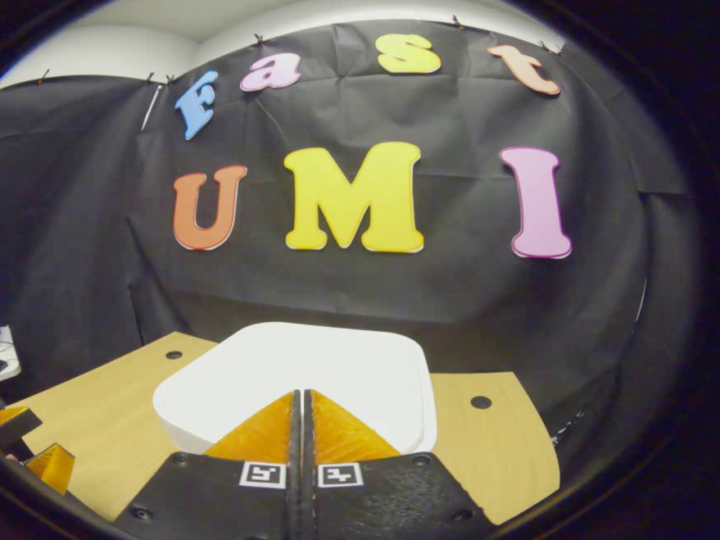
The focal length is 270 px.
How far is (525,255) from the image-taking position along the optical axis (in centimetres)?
51.1

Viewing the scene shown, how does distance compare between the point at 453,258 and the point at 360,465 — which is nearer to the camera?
the point at 360,465

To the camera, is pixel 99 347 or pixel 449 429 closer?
pixel 449 429

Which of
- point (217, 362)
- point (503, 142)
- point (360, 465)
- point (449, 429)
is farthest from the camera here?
point (503, 142)

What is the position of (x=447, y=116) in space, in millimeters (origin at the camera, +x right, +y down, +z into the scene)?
(248, -437, 531)

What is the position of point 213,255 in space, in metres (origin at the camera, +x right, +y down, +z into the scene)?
(-0.445, -0.056, 0.708)

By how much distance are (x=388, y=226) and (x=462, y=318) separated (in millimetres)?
299

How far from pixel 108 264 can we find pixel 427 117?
1.216 metres

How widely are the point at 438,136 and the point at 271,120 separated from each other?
47.5 centimetres

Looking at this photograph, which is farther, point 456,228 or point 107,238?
point 107,238

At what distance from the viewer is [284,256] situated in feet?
2.180

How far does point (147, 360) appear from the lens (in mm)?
543

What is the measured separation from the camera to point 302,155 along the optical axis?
2.030ft

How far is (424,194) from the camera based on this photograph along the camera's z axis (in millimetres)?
569

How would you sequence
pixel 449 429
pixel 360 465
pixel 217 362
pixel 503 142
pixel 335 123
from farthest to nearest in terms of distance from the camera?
pixel 335 123
pixel 503 142
pixel 449 429
pixel 217 362
pixel 360 465

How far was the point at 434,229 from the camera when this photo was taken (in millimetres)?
574

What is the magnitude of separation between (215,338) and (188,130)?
887 millimetres

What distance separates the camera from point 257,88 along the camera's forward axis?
617 millimetres

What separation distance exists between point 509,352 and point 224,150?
106.6cm

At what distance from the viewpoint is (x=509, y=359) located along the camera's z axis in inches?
22.92

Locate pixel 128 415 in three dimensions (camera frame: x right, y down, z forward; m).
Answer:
(-0.477, 0.364, 0.302)

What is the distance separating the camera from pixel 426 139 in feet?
1.810

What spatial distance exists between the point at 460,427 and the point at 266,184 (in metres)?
0.821
